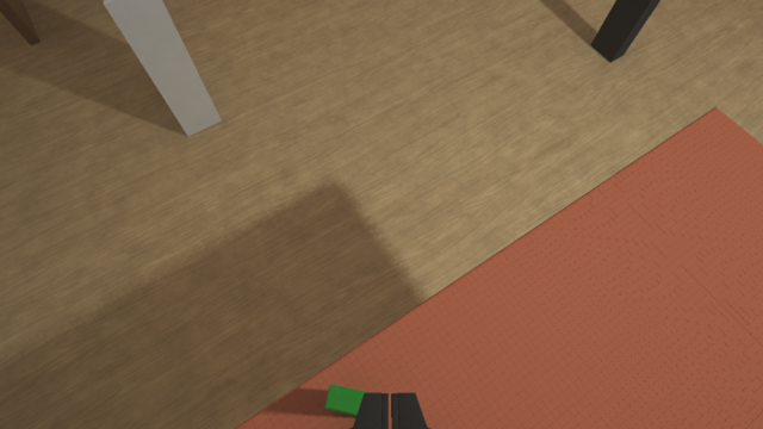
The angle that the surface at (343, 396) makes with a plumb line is 90 degrees.
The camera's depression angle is 64 degrees.
